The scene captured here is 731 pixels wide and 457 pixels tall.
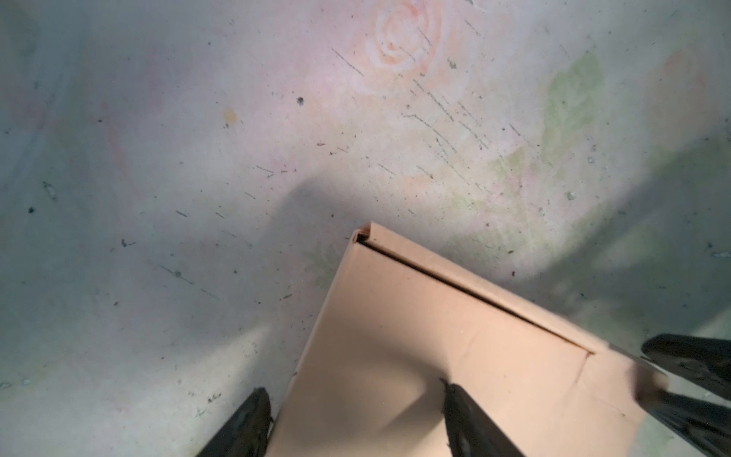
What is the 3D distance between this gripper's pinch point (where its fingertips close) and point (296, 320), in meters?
0.045

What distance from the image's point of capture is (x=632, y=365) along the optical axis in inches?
4.19

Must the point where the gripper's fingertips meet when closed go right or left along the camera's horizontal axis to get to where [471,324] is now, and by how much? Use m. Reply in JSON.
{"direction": "right", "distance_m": 0.040}

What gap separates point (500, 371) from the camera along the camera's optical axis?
9.3 centimetres

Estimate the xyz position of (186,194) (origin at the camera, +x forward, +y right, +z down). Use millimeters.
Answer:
(116, -77, -21)

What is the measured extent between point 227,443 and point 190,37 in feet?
0.471

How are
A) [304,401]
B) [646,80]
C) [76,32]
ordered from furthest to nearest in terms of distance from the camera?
1. [646,80]
2. [76,32]
3. [304,401]

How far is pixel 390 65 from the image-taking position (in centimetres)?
11.8

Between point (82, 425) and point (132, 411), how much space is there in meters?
0.024

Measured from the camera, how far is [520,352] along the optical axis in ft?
0.309

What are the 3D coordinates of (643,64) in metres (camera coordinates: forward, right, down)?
(0.128, 0.142, -0.084)

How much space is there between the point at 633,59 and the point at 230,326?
233mm

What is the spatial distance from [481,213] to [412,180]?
1.52 inches

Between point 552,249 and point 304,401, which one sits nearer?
point 304,401

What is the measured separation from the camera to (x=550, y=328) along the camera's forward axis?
96 mm

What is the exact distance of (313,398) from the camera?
0.085 metres

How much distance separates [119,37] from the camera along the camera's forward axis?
107mm

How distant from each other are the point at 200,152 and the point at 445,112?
4.49 inches

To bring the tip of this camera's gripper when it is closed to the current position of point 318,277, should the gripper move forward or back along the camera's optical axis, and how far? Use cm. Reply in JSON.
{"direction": "forward", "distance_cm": 2.9}

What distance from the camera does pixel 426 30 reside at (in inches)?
4.63

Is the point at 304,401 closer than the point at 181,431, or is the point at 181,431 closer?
the point at 304,401

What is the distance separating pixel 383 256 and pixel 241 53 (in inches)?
4.14

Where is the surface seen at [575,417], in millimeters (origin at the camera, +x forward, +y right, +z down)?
(103, 88, 65)

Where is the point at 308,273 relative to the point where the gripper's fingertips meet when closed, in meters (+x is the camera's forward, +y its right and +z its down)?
(0.028, -0.024, -0.037)

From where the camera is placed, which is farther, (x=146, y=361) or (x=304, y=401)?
(x=146, y=361)

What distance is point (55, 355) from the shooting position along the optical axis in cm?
11.8

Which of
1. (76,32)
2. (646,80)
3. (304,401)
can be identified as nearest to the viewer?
(304,401)
